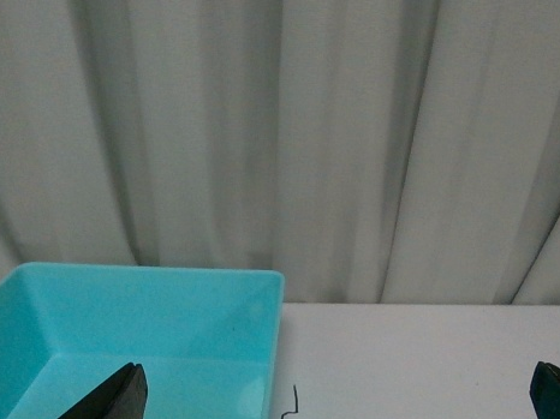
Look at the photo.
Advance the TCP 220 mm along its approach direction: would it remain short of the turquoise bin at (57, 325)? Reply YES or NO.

YES

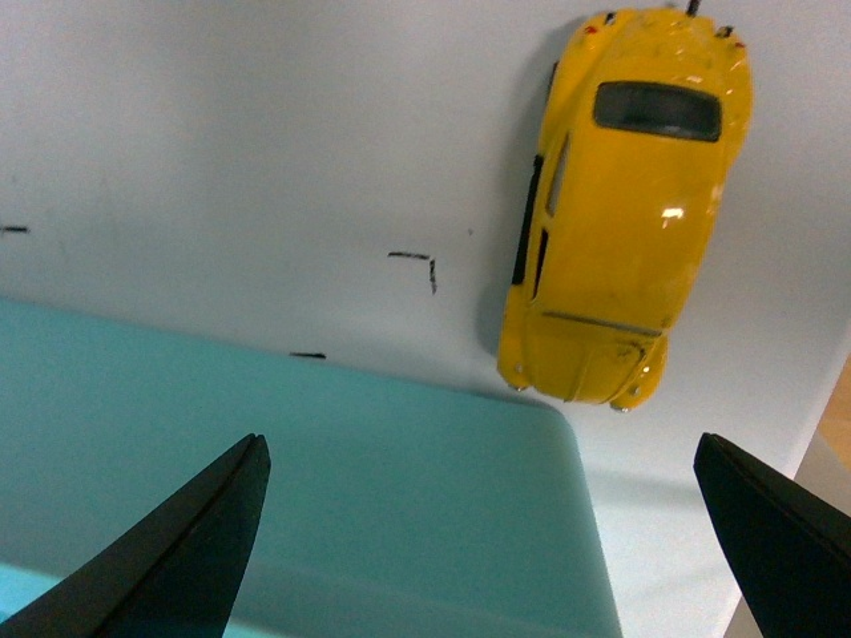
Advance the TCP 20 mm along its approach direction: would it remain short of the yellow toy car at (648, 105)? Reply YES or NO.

YES

